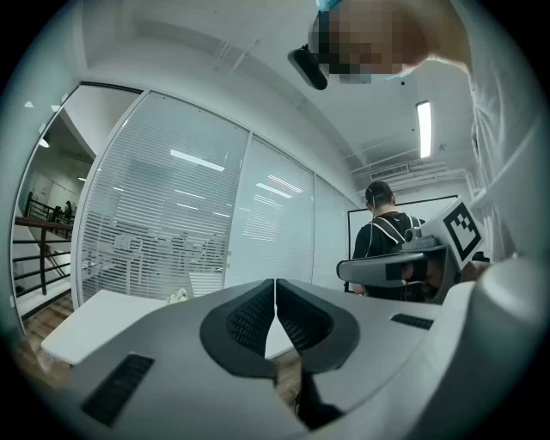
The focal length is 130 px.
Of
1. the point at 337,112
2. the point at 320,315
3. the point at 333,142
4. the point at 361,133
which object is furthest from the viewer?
the point at 333,142

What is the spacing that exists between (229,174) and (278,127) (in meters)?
1.002

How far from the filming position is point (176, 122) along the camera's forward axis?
29.12 inches

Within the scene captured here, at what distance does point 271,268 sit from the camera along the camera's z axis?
1173 millimetres

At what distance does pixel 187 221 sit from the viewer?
791mm

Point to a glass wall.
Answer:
(173, 224)

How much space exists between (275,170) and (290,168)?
26.1cm

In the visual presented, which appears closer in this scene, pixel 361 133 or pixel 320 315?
pixel 320 315

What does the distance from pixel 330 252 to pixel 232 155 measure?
182.5 cm

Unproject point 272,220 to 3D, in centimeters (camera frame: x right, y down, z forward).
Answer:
(-2.2, 1.5, 125.0)

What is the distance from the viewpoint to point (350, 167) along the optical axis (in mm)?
2899

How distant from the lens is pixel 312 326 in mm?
65

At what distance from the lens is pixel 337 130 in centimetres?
204.9

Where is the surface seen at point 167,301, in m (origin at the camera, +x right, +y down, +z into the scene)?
(-0.683, 0.522, 0.595)

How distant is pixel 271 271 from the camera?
116.9cm

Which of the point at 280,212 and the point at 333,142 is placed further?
the point at 333,142

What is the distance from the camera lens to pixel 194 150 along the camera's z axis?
2.769 ft

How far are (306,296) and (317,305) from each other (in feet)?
0.040
